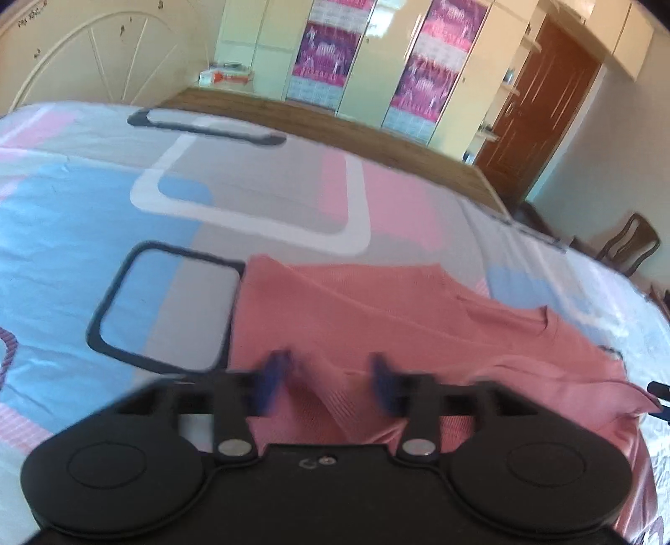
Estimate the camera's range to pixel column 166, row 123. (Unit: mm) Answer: 372 mm
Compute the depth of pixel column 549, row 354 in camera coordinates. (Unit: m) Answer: 0.276 m
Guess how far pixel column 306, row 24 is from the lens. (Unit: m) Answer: 1.643 m
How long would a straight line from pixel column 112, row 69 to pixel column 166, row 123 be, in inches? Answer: 38.2 in
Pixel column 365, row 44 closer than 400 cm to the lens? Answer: Yes
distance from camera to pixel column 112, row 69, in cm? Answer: 78.3 cm
